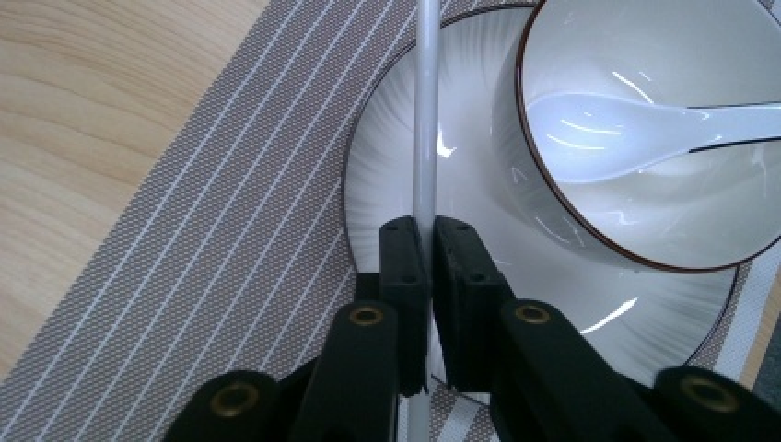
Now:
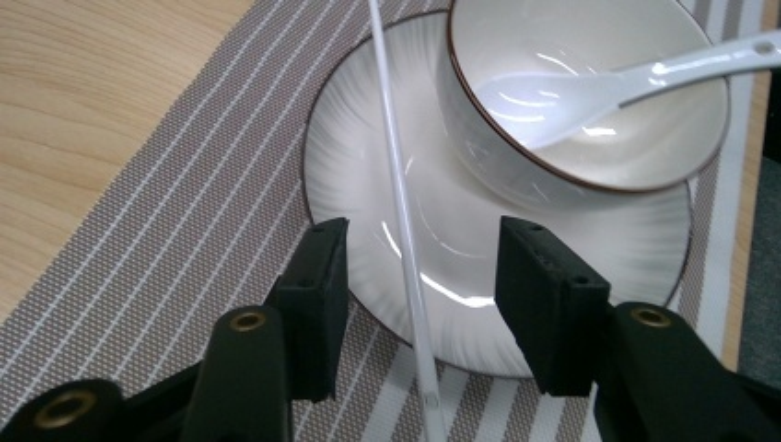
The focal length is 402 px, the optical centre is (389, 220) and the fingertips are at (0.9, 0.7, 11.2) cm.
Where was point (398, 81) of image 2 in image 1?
[449, 82]
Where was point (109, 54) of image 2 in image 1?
[139, 26]
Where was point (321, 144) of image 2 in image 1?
[362, 158]
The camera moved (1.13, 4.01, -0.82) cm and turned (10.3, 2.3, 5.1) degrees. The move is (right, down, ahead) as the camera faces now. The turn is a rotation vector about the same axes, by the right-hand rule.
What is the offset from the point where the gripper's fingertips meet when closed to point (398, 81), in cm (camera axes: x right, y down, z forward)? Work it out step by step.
Match in image 1: (449, 82)
Lens distortion: small
Corrected for the turn = (449, 82) rotated by (-10.3, -2.3, -5.1) degrees = (422, 155)
Shift in y = 155 - 81 = 74 px
Pixels from centre = 155 - 220 = -65 px
Depth = (focal length × move down - pixels from centre × move ahead) / shift = (402 × 4.01 - (-65) × (-0.82)) / 74 = (1612.02 - 53.3) / 74 = 1558.72 / 74 = 21.1 cm
Right of the camera = (x - centre x) × depth / focal length = (398 - 389) × 21.1 / 402 = 0.5 cm
Down from the camera = (y - centre y) × depth / focal length = (81 - 220) × 21.1 / 402 = -7.3 cm
Offset = (right, down, depth) - fingertips = (0.5, -7.3, 21.1) - (0.9, 0.7, 11.2) = (-0.4, -8.0, 9.9) cm
Would closing now pinch that exact spot? no
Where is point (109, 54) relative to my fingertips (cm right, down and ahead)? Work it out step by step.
Match in image 1: (139, 26)
Lens distortion: small
Corrected for the turn = (139, 26) rotated by (-10.3, -2.3, -5.1) degrees = (120, 127)
Shift in y = 127 - 54 = 73 px
Pixels from centre = 127 - 220 = -93 px
Depth = (focal length × move down - pixels from centre × move ahead) / shift = (402 × 4.01 - (-93) × (-0.82)) / 73 = (1612.02 - 76.26) / 73 = 1535.76 / 73 = 21.0 cm
Right of the camera ≈ -14.8 cm
Down from the camera ≈ -8.8 cm
Offset = (right, down, depth) - fingertips = (-14.8, -8.8, 21.0) - (0.9, 0.7, 11.2) = (-15.7, -9.5, 9.8) cm
Would closing now pinch that exact spot? no
